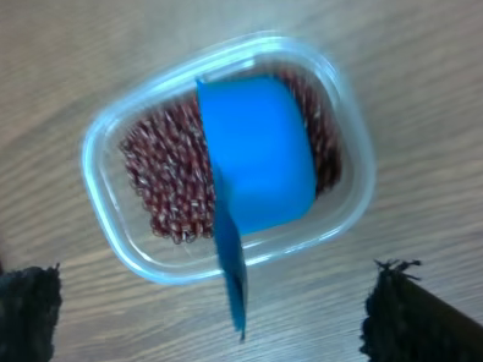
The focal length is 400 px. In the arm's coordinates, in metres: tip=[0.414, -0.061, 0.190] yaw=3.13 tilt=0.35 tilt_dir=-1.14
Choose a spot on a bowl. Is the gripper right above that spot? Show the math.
Bowl: pixel (213, 66)
Going straight down, the gripper lands at: (251, 191)
Offset right in the image ≈ -0.025 m
Offset up in the image ≈ 0.063 m
Image right, in the arm's axes = (cos(yaw), sin(yaw)) = (cos(3.13), sin(3.13)) = (-1.000, 0.012)
Image up, in the arm's axes = (-sin(yaw), cos(yaw)) = (-0.012, -1.000)
Move = offset right × image right + offset up × image up = -0.025 × (-1.000, 0.012) + 0.063 × (-0.012, -1.000) = (0.024, -0.063) m
Target = tip + move = (0.414, -0.061) + (0.024, -0.063) = (0.438, -0.124) m
Length of the move = √(0.024² + (-0.063)²) = 0.067 m
Lined up (within 0.02 m)? 0.067 ≥ 0.02, so no
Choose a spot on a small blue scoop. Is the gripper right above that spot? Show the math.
Small blue scoop: pixel (251, 115)
Going straight down, the gripper lands at: (251, 191)
Offset right in the image ≈ -0.002 m
Offset up in the image ≈ 0.037 m
Image right, in the arm's axes = (cos(yaw), sin(yaw)) = (cos(3.13), sin(3.13)) = (-1.000, 0.012)
Image up, in the arm's axes = (-sin(yaw), cos(yaw)) = (-0.012, -1.000)
Move = offset right × image right + offset up × image up = -0.002 × (-1.000, 0.012) + 0.037 × (-0.012, -1.000) = (0.002, -0.037) m
Target = tip + move = (0.414, -0.061) + (0.002, -0.037) = (0.416, -0.098) m
Length of the move = √(0.002² + (-0.037)²) = 0.037 m
Lined up (within 0.02 m)? 0.037 ≥ 0.02, so no
